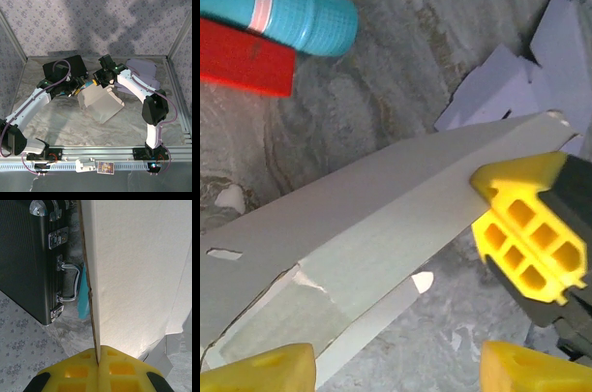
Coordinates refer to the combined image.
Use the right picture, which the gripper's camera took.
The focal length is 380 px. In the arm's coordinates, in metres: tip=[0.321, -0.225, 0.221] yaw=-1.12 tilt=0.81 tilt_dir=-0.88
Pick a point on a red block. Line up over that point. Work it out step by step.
Red block: pixel (235, 57)
Spot straight below the gripper: (315, 313)
Error right in the image ≈ 0.044 m (measured parallel to the ground, though from here the point appears left of the landing spot)
Error up in the image ≈ 0.091 m
Image right, in the arm's axes = (cos(yaw), sin(yaw)) = (cos(-1.12), sin(-1.12)) = (0.436, -0.900)
Image up, in the arm's axes = (-sin(yaw), cos(yaw)) = (0.900, 0.436)
Move = error right · image right + error up · image up = 0.044 · (0.436, -0.900) + 0.091 · (0.900, 0.436) = (0.101, 0.000) m
Goal = tip + move = (0.321, -0.225) + (0.101, 0.000) = (0.422, -0.225) m
Distance to move = √(0.101² + 0.000²) = 0.101 m
Lined up before the move (within 0.02 m)? 0.101 ≥ 0.02, so no
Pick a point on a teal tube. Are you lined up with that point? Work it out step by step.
Teal tube: pixel (270, 12)
Spot straight below the gripper: (315, 313)
Error right in the image ≈ 0.062 m (measured parallel to the ground, though from here the point appears left of the landing spot)
Error up in the image ≈ 0.116 m
Image right, in the arm's axes = (cos(yaw), sin(yaw)) = (cos(-1.12), sin(-1.12)) = (0.436, -0.900)
Image up, in the arm's axes = (-sin(yaw), cos(yaw)) = (0.900, 0.436)
Move = error right · image right + error up · image up = 0.062 · (0.436, -0.900) + 0.116 · (0.900, 0.436) = (0.131, -0.005) m
Goal = tip + move = (0.321, -0.225) + (0.131, -0.005) = (0.452, -0.230) m
Distance to move = √(0.131² + (-0.005)²) = 0.131 m
Lined up (within 0.02 m)? 0.131 ≥ 0.02, so no
